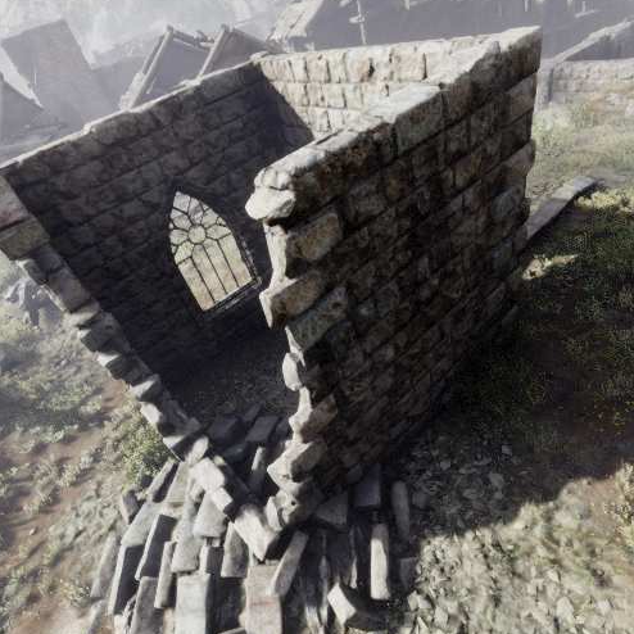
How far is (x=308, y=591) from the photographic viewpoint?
5.02 metres

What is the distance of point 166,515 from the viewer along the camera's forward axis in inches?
254

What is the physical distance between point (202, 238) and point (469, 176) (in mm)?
15001

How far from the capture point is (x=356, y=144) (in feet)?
12.2

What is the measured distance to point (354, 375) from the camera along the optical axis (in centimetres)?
498

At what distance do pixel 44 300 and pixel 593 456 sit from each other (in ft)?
54.0

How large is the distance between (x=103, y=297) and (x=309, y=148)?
6.18 m

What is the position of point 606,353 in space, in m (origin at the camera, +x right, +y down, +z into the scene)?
(4.72, 0.61, 6.54)

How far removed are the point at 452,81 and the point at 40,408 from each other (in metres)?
11.0

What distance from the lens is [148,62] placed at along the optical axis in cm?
2965

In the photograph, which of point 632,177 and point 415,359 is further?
point 632,177

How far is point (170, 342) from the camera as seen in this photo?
948 centimetres

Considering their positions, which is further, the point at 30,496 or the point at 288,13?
the point at 288,13

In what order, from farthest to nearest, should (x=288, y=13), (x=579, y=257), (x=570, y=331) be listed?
(x=288, y=13)
(x=579, y=257)
(x=570, y=331)

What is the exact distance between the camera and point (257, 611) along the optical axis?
15.9 feet

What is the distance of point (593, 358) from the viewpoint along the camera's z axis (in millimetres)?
6694

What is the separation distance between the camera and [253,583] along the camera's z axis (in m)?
5.00

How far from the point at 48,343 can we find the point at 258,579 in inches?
429

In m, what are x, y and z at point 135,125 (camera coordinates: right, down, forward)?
(-3.19, -3.37, 7.55)

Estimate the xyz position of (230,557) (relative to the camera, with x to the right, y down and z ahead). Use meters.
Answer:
(-1.13, 3.18, 5.27)

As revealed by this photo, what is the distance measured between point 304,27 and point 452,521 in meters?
33.0

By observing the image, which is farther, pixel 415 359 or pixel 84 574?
pixel 84 574

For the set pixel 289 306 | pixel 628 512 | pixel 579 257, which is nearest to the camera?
pixel 289 306
